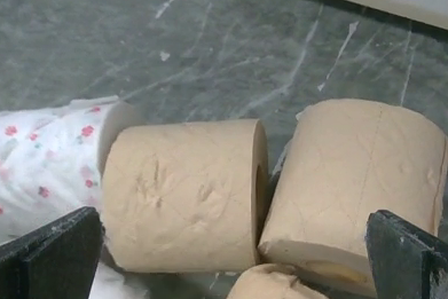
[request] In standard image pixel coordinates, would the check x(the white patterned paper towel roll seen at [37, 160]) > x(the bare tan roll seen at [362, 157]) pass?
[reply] no
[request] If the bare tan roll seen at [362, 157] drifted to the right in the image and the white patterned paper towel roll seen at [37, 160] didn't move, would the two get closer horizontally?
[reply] no
